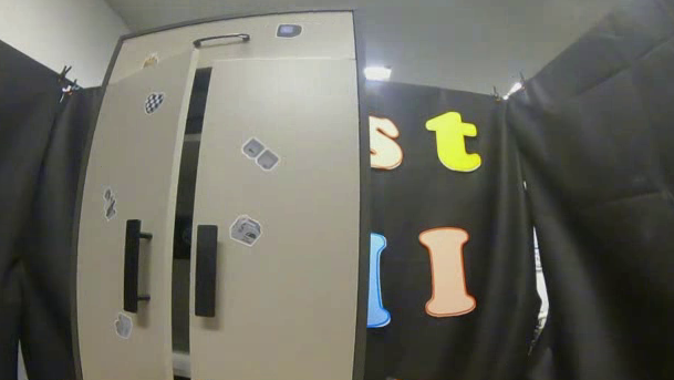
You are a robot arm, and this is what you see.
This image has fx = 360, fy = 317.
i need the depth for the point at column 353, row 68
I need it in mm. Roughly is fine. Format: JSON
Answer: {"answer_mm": 565}
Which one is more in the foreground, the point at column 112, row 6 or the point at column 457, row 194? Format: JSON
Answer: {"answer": "point at column 457, row 194"}
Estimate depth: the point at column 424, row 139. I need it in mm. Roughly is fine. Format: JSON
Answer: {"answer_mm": 1156}
